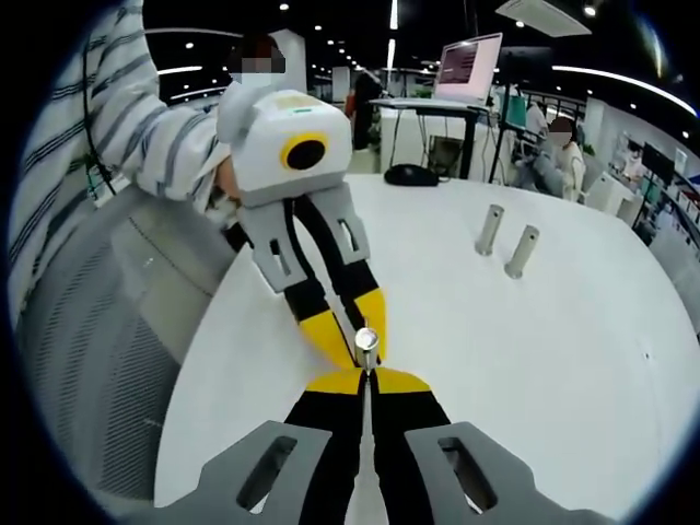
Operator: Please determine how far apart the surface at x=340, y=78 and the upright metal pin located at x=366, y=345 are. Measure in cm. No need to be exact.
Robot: 581 centimetres
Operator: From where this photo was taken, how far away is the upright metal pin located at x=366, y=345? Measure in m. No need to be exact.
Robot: 0.12 metres
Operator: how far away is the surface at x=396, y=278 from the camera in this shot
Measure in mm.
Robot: 242 millimetres
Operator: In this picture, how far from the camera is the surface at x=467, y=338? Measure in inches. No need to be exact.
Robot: 7 inches
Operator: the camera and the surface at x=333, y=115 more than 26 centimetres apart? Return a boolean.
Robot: False
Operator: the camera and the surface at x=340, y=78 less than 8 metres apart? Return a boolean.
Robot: True
